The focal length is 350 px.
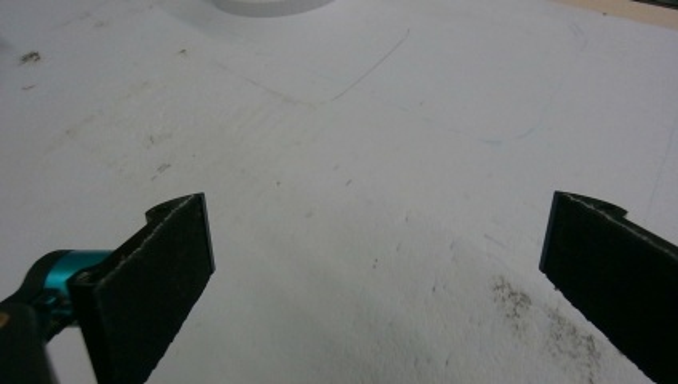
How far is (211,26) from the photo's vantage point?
1.127ft

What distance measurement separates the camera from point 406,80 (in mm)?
269

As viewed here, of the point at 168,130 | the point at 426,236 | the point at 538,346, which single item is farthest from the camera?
the point at 168,130

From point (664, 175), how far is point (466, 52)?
16.0cm

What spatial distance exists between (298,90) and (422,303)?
0.18m

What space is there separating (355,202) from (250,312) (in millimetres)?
83

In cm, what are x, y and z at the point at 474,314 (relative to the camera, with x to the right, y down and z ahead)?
(6.4, 5.8, 16.5)

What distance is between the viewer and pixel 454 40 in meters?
0.30

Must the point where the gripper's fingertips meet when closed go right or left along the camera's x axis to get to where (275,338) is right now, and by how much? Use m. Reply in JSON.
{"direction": "left", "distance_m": 0.038}

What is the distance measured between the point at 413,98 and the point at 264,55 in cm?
13.9

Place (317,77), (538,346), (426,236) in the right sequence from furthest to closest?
(317,77)
(426,236)
(538,346)

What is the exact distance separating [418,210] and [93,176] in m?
0.21

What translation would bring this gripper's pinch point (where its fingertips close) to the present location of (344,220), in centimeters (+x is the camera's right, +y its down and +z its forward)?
(-0.5, 1.0, 8.6)

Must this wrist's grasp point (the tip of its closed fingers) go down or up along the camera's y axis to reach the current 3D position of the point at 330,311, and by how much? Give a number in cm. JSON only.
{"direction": "down", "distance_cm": 5.2}

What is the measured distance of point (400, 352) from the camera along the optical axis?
0.16 metres

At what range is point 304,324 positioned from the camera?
166 mm

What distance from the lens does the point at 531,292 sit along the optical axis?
0.554 feet

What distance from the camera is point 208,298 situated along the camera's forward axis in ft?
0.58

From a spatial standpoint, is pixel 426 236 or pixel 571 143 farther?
pixel 571 143

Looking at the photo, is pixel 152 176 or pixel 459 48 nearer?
pixel 152 176

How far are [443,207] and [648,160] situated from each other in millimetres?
131

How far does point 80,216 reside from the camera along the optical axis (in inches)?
8.42

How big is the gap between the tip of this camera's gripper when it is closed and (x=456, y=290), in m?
0.09

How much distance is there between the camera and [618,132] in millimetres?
224

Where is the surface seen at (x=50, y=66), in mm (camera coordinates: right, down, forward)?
(-270, -117, 324)

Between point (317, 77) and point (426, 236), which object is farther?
point (317, 77)

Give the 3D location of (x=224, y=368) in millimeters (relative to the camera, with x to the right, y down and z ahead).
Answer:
(-52, 80, 156)
